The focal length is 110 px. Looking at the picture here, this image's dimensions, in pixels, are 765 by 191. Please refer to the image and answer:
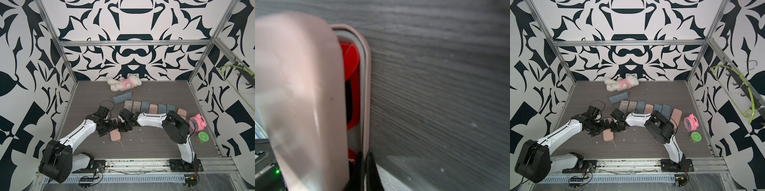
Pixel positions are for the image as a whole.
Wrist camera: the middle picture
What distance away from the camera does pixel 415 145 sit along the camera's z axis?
7.4 centimetres

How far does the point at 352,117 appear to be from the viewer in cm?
8.1

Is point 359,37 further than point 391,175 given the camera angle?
No

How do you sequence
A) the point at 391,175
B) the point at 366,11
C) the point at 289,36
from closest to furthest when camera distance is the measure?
the point at 289,36
the point at 366,11
the point at 391,175

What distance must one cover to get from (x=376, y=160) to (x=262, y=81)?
0.317 ft

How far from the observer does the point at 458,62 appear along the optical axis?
5.2cm

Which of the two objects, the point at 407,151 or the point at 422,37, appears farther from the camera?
the point at 407,151

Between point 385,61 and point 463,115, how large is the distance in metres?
0.05

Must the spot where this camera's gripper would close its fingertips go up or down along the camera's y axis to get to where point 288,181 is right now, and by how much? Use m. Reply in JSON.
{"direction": "down", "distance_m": 0.030}

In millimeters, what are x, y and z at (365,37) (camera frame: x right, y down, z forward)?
(-11, -33, 65)

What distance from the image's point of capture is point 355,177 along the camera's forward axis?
0.209 feet

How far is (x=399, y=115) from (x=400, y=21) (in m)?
0.05

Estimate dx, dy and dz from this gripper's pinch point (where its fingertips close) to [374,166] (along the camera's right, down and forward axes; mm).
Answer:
(7, -5, -20)

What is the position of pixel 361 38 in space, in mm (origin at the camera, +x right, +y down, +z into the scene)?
(-12, -31, 62)

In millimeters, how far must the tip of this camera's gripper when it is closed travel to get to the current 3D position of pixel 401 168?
28

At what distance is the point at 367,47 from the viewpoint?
0.06 metres

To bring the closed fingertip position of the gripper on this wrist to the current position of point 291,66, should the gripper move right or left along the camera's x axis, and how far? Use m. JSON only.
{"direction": "left", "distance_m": 0.028}

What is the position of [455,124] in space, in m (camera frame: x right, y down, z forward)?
(0.036, 0.014, 0.060)

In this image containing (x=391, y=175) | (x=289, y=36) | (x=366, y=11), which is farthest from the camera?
(x=391, y=175)

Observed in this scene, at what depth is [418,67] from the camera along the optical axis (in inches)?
2.30

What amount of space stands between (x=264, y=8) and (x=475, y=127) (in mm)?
207

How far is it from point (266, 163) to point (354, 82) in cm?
14.0

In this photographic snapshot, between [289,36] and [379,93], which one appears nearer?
[289,36]

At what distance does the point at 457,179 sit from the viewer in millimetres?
68

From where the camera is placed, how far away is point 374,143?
89mm

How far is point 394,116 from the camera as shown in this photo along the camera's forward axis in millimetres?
74

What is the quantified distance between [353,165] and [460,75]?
0.10 m
